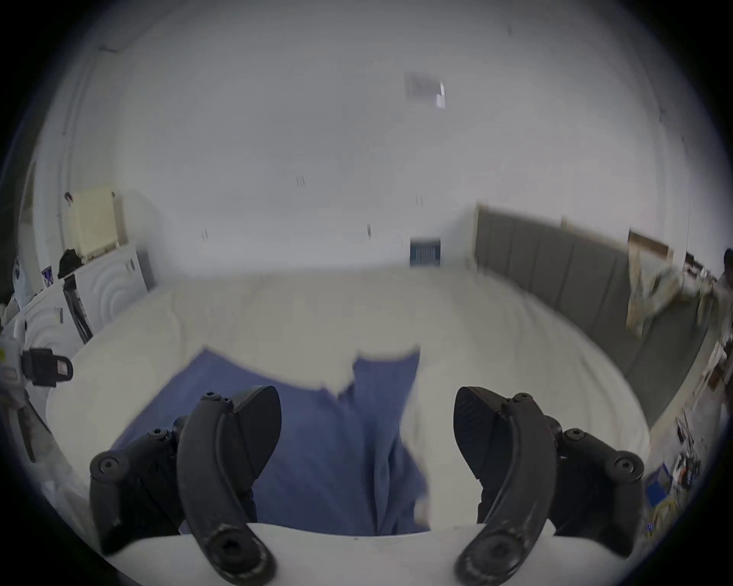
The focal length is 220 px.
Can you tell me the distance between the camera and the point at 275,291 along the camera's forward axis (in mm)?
867

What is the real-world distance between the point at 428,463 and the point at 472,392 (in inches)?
11.08

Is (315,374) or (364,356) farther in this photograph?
(364,356)

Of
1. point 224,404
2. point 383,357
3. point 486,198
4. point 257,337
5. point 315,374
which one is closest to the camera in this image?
point 224,404

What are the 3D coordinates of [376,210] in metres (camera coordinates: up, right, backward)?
(0.427, 0.051, -1.066)

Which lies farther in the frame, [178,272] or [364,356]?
[178,272]

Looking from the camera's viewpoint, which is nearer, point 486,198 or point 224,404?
point 224,404

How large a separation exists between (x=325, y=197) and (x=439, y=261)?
0.722m

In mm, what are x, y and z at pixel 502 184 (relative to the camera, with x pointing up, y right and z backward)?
(646, 806, -1020)

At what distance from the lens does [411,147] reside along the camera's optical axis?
0.938 meters

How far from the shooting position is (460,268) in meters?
1.053

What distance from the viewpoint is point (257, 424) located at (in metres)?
0.079

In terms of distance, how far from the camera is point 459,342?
52.1 centimetres

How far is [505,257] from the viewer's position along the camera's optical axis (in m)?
0.798

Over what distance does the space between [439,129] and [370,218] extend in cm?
63.1

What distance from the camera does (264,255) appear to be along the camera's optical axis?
3.658 feet

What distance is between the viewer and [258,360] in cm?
48.5

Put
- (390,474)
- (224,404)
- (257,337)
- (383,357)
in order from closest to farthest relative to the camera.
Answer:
(224,404), (390,474), (383,357), (257,337)

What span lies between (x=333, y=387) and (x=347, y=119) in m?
1.149

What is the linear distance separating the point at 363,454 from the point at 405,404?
127mm

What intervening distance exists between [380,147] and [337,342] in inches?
37.47

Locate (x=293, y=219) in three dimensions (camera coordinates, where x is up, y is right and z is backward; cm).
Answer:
(38.7, -37.9, -105.2)

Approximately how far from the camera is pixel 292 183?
97.6 centimetres
